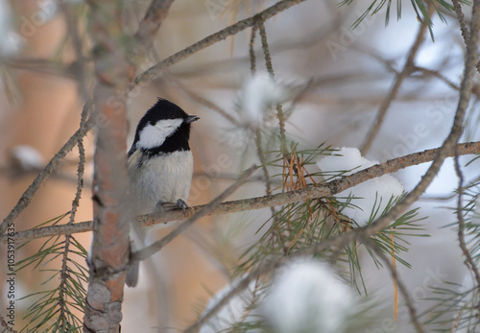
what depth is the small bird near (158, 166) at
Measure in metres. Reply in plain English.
The z-distance from the camera to the small bird near (158, 166) is 0.446 m.

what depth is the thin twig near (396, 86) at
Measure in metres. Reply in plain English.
The z-distance from the camera to the thin twig near (396, 86) is 0.454 m.

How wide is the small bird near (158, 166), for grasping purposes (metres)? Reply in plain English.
The breadth of the small bird near (158, 166) is about 0.042 m.

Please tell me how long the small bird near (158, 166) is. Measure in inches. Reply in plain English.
The object referred to as the small bird near (158, 166) is roughly 4.8 in long.

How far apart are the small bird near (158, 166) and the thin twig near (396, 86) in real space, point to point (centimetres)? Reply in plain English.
The small bird near (158, 166) and the thin twig near (396, 86) are 16.4 cm apart.

